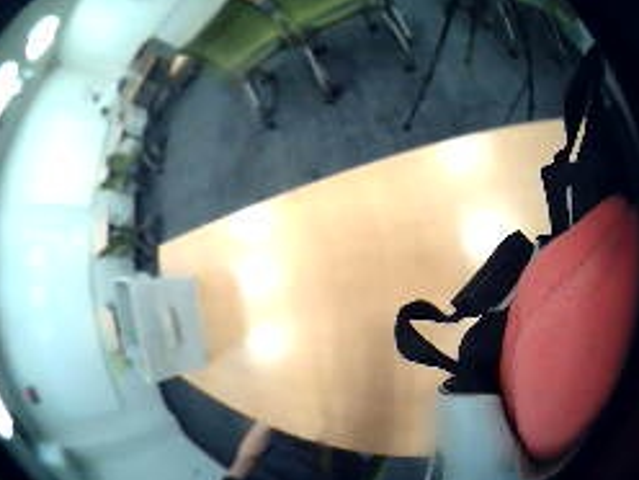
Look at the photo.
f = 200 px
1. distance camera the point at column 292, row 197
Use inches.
13.1 inches
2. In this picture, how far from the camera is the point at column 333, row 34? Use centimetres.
98.9 centimetres
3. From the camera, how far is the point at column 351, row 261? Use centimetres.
28.4 centimetres
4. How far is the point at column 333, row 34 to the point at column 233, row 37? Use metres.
0.816 metres
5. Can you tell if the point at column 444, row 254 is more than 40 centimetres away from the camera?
No
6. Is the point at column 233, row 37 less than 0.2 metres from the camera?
No
